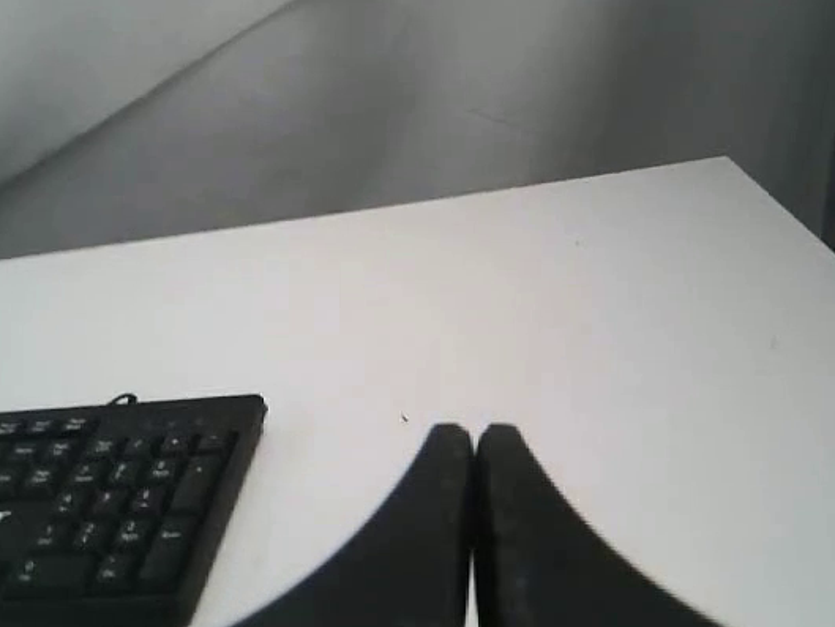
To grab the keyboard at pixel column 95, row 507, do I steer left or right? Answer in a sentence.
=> For alignment with the keyboard at pixel column 95, row 507, the direction of travel is left.
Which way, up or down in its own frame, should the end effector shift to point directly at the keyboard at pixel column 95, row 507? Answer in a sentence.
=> To aim directly at the keyboard at pixel column 95, row 507, the end effector must shift, in its own frame, down.
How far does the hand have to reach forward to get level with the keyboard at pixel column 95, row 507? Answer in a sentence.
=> Projected onto the approach axis, the distance from the fingertips to the keyboard at pixel column 95, row 507 comes to 0.201 metres.
